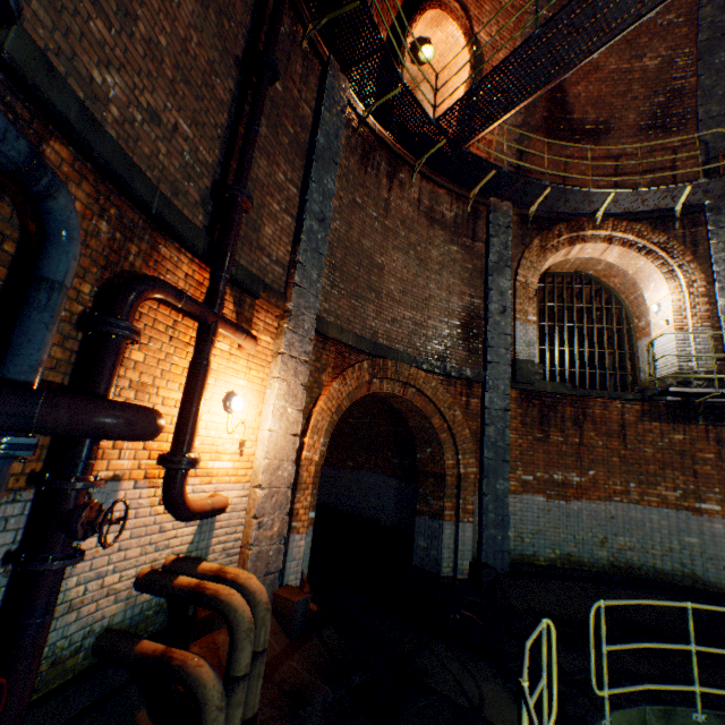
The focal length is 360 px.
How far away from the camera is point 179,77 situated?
3754mm

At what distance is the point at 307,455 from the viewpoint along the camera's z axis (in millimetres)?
5824

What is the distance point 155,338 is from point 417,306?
5987mm

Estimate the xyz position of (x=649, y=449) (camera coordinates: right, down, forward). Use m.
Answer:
(6.76, 2.04, 8.54)

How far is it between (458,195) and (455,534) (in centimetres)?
844

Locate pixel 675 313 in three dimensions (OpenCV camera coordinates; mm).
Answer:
(7891, -1241, 9133)

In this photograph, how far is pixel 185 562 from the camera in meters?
3.80

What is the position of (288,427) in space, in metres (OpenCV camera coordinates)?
(-1.11, 0.98, 5.44)

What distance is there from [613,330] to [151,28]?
13.5m

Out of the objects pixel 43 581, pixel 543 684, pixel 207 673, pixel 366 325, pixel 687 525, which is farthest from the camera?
pixel 687 525

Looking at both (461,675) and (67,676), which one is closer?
(67,676)

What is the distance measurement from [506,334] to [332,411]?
17.2 ft

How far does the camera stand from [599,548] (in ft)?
27.0

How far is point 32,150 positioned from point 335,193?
18.7ft

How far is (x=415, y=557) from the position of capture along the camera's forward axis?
827 centimetres

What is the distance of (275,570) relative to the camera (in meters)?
5.12

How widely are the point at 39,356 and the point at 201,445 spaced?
2.35 meters

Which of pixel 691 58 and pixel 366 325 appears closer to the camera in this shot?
pixel 366 325

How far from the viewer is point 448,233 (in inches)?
369

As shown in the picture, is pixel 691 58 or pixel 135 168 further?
pixel 691 58

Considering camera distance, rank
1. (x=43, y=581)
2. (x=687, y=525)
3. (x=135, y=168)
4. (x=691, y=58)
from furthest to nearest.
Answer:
(x=691, y=58) > (x=687, y=525) > (x=135, y=168) > (x=43, y=581)

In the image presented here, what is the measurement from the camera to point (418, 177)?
30.0 ft

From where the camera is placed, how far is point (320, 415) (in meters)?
6.11
